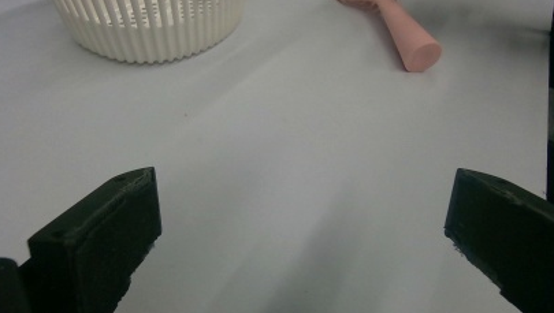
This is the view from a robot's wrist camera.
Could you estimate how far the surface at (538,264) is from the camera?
64mm
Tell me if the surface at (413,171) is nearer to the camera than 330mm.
yep
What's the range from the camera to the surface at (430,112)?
233mm
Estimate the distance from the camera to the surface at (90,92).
201mm
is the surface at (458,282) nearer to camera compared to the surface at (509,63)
yep
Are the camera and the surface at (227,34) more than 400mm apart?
nope
